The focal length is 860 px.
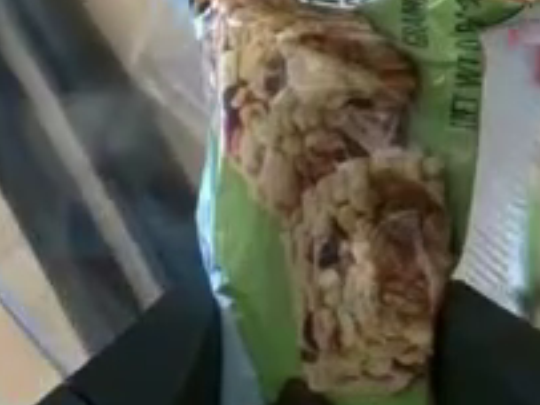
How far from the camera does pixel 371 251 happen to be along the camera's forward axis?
9.2 cm

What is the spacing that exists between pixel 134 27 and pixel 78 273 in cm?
10.2

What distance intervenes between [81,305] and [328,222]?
269 millimetres

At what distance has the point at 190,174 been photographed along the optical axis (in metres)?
0.306

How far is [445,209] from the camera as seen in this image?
0.307 ft

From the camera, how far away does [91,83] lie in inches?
12.65

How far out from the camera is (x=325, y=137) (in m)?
0.094

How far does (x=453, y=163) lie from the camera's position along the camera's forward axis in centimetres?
9.5

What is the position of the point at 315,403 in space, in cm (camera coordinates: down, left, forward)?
(2.1, -0.5, 9.3)

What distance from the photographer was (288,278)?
3.68 inches

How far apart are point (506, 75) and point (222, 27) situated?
15.1cm

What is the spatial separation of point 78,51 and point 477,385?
262 mm

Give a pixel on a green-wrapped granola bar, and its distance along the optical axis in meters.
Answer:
[349, 222], 0.093 meters

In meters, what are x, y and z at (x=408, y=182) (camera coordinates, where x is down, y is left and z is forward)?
(-0.002, -0.015, 0.093)

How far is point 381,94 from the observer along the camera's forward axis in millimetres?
94
